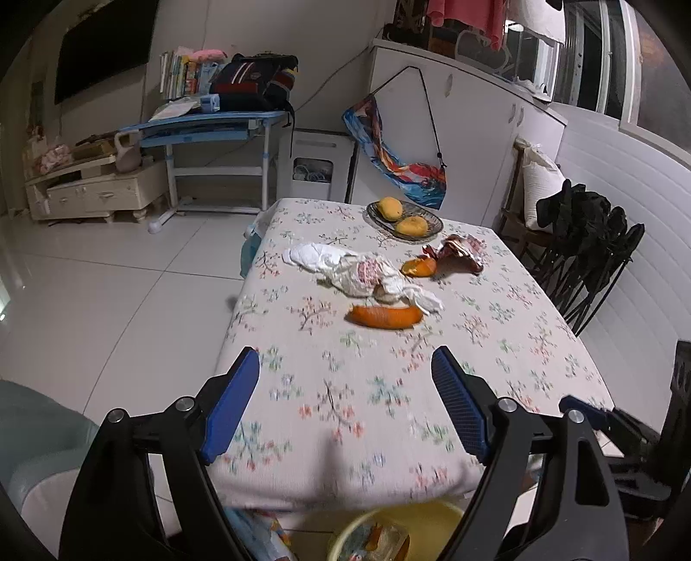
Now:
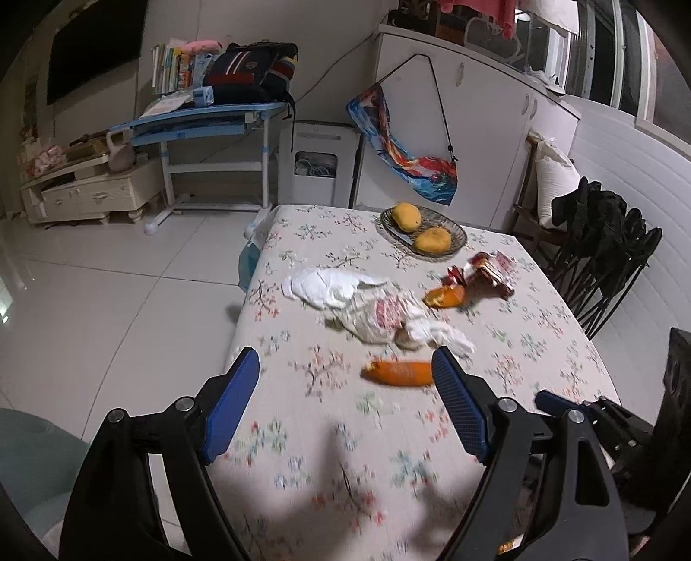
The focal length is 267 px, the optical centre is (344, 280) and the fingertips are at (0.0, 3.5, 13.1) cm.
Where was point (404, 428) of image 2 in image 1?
[380, 359]
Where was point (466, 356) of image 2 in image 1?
[435, 311]
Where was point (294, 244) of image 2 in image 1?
[293, 226]
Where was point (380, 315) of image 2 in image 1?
[361, 272]
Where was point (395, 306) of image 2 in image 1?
[373, 266]
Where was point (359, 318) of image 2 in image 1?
[344, 276]
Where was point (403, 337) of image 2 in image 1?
[380, 292]
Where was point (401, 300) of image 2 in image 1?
[378, 262]
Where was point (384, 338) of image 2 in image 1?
[364, 292]
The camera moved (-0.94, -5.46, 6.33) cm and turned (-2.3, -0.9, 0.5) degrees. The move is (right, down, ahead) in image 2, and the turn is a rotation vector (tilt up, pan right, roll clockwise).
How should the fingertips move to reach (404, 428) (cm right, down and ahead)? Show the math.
Match in image 1: (380, 359)
Lens distortion: too large to triangulate
Depth ~ 19.0 cm
Right of the camera ~ 4.9 cm
Down from the camera ~ 12.1 cm
Offset = (right, down, depth) - fingertips = (4.9, 12.1, 19.0) - (0.0, 3.5, 13.1) = (4.9, 8.6, 5.9) cm
Between the fingers? no
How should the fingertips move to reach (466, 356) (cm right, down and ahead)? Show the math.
Match in image 1: (435, 311)
Lens distortion: too large to triangulate
Depth ~ 25.6 cm
Right of the camera ~ 13.1 cm
Down from the camera ~ 8.1 cm
Offset = (right, down, depth) - fingertips = (13.1, 8.1, 25.6) - (0.0, 3.5, 13.1) = (13.1, 4.6, 12.5) cm
Between the fingers? no
